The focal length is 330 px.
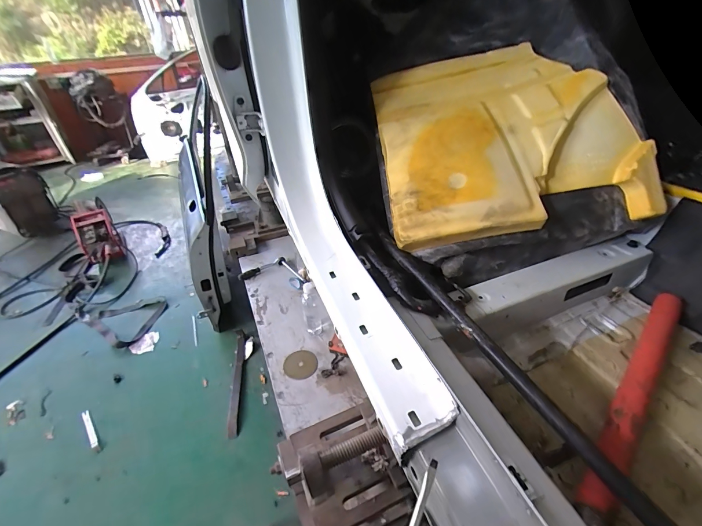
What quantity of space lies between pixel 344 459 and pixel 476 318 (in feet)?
1.066

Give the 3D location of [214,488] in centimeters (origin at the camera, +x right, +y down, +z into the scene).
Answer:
(-53.4, 88.3, 129.5)

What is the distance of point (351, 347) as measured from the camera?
54.6 centimetres

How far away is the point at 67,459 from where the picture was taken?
1406mm

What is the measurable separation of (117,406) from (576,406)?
6.092ft

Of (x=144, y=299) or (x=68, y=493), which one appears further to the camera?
(x=144, y=299)

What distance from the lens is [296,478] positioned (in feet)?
1.687

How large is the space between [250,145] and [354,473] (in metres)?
0.827

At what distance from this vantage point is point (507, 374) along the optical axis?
48.5cm

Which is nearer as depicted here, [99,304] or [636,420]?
[636,420]

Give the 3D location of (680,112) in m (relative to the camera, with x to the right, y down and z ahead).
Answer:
(0.827, -0.378, 0.831)

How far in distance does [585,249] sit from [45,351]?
107.15 inches

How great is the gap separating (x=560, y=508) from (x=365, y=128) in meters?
0.956

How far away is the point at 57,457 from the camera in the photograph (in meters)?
1.416

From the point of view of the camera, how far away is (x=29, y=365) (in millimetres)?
1921

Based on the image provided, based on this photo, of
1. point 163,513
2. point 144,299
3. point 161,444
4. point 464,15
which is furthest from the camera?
point 144,299

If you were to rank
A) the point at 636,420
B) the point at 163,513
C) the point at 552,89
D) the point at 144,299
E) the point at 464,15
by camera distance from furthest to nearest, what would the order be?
1. the point at 144,299
2. the point at 163,513
3. the point at 464,15
4. the point at 552,89
5. the point at 636,420

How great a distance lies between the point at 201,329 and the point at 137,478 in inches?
27.19

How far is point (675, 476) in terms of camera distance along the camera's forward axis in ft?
1.506

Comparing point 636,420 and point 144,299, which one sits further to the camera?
point 144,299

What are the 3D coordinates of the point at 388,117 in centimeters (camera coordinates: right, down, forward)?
(9.0, -35.1, 79.7)

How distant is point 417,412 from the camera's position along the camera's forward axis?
1.388 feet

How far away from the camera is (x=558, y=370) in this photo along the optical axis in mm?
602
